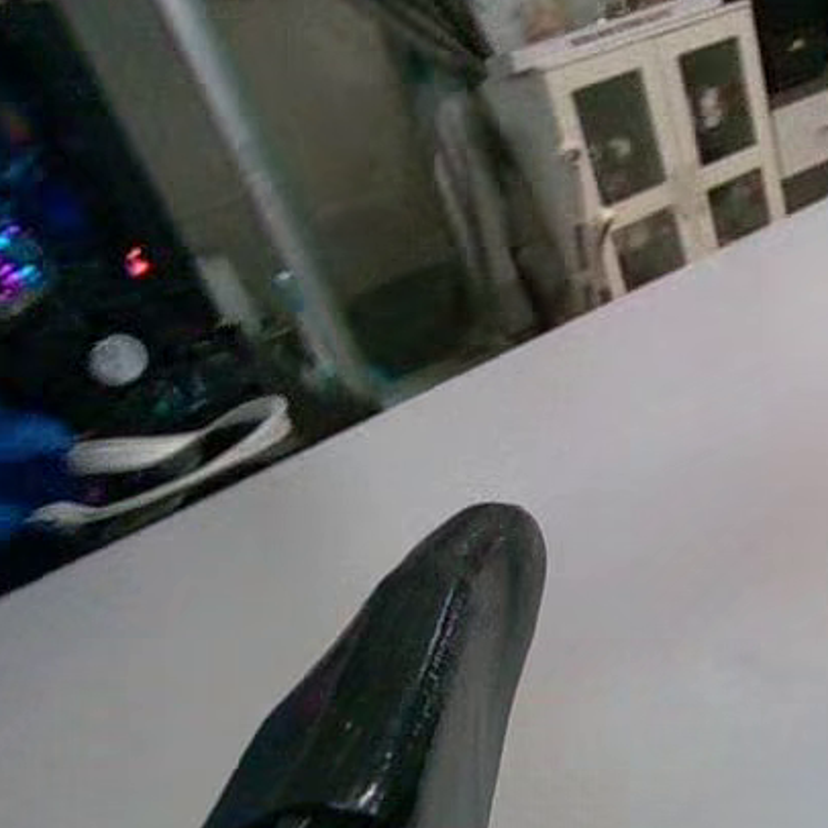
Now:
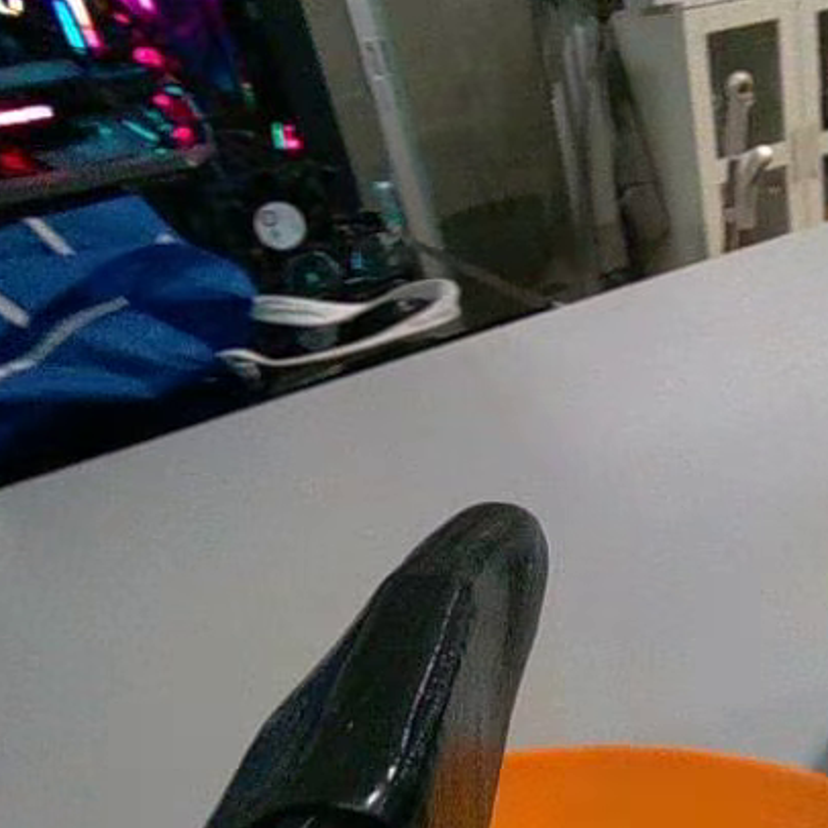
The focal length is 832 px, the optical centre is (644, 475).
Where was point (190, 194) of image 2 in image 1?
[22, 341]
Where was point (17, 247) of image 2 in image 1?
out of view
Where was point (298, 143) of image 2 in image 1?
[147, 267]
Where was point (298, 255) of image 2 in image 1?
[138, 388]
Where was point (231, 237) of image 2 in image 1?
[73, 377]
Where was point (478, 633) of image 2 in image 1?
on the gripper
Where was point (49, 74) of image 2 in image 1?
out of view
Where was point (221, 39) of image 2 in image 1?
[49, 177]
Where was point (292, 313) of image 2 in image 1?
[112, 457]
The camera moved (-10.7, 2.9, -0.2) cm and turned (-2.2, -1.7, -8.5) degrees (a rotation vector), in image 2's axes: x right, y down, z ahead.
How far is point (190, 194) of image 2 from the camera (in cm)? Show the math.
Match in image 1: (22, 341)
Lens distortion: too large to triangulate
Depth ≈ 82.1 cm
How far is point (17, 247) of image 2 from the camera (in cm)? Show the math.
Match in image 1: out of view, so can't triangulate
Depth ≈ 59.1 cm
